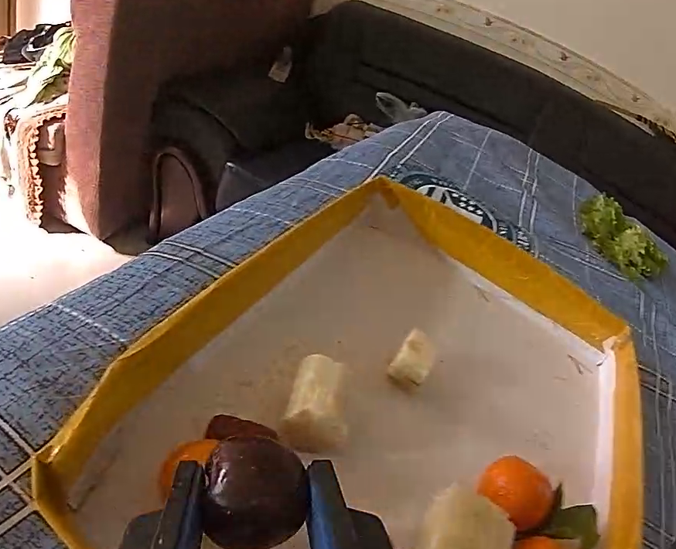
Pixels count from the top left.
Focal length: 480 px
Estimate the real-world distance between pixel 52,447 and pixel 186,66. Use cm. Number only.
136
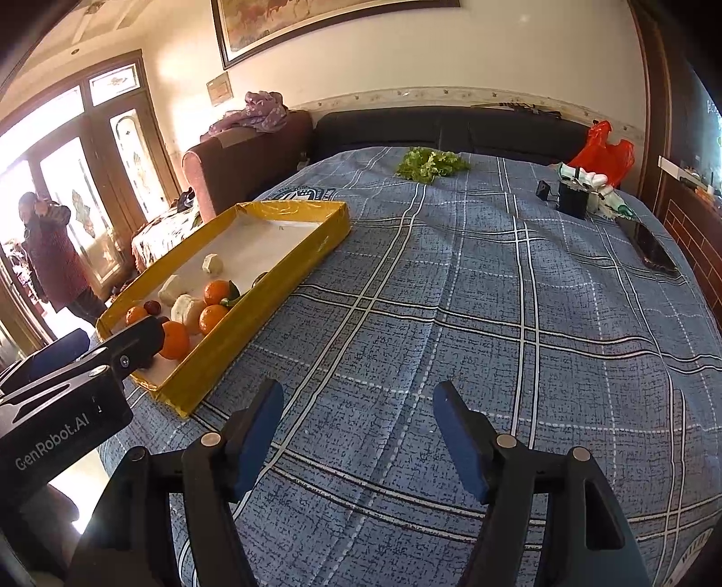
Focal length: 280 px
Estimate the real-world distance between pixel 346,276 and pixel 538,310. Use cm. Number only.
20
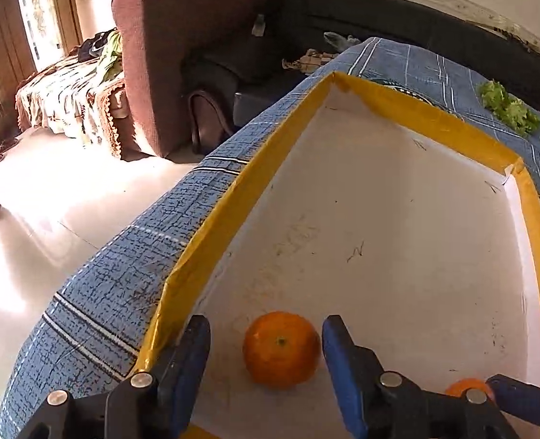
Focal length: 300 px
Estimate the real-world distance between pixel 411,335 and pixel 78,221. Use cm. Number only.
142
